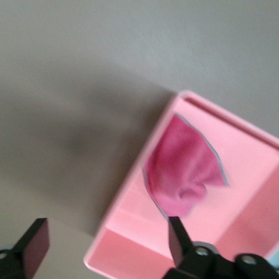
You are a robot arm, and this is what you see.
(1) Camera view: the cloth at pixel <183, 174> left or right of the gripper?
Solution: right
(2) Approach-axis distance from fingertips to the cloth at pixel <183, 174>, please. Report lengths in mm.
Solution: 212
